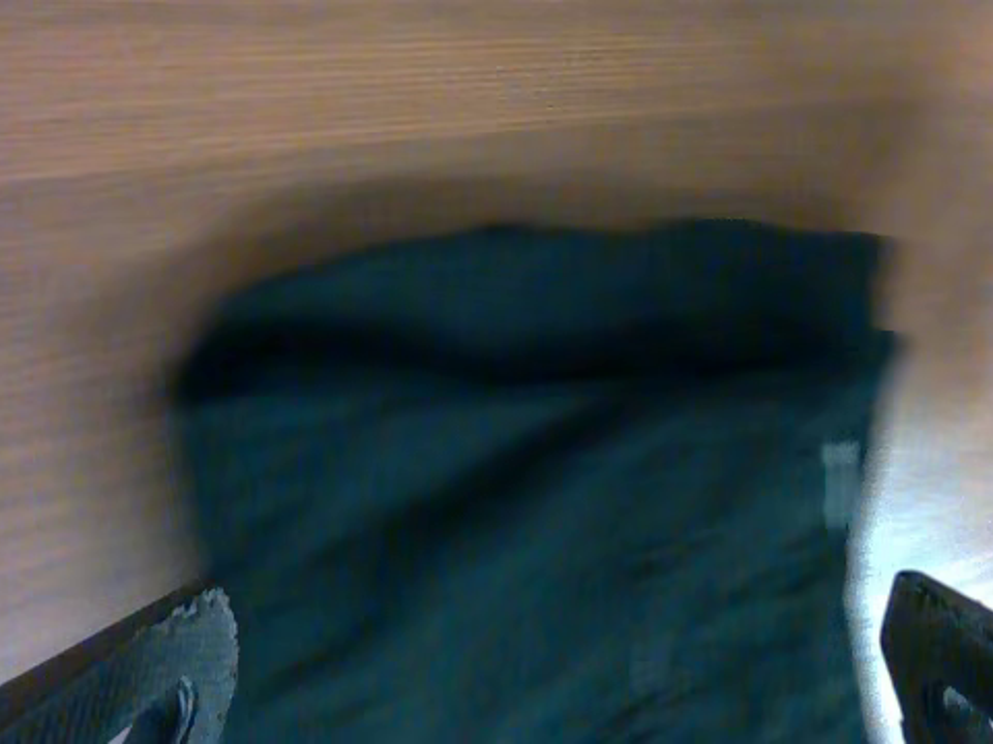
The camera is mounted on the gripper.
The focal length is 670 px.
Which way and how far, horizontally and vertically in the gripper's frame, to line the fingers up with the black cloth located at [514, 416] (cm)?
1.8 cm left, 4.5 cm down.
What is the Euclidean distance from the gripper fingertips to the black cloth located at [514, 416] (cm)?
14.2 cm.
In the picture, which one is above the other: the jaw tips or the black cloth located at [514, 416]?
The black cloth located at [514, 416].
